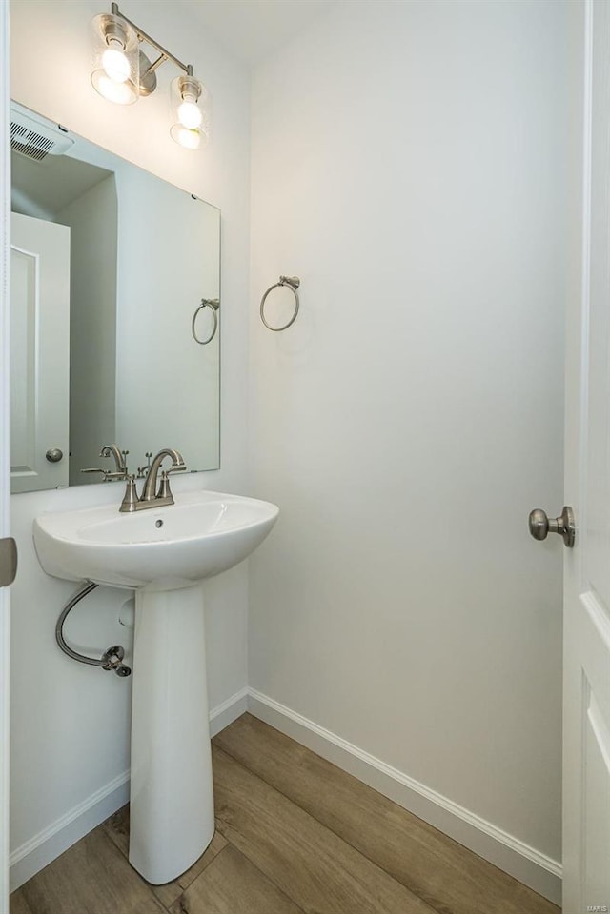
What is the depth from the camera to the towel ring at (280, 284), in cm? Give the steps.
Edges: (280, 276), (280, 332)
Actual span parallel to the image plane ≈ 20.0 cm
Apparent span = 332 - 276 = 56 px
Focal length ≈ 410 px
Distance = focal length × actual span / apparent span = 410 × 20.0 / 56 = 146.4 cm
